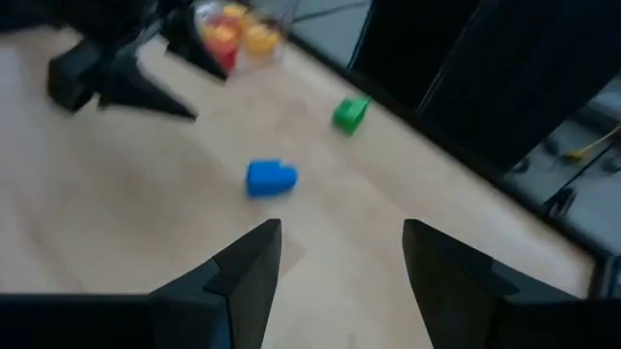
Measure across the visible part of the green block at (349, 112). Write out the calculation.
Actual span ≈ 6.7 cm
Endpoints: (339, 128), (361, 95)
Span in pixels = √((361 - 339)² + (128 - 95)²) = 40 px
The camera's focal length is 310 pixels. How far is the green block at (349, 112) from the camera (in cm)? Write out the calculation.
Depth = focal length · actual span / span in pixels = 310 · 6.7 / 40 = 51.9 cm
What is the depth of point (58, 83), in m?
0.229
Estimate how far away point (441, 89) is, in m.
1.492
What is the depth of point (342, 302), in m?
0.331
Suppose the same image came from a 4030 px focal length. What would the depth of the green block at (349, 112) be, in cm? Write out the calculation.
Depth = focal length · actual span / span in pixels = 4030 · 6.7 / 40 = 675.0 cm
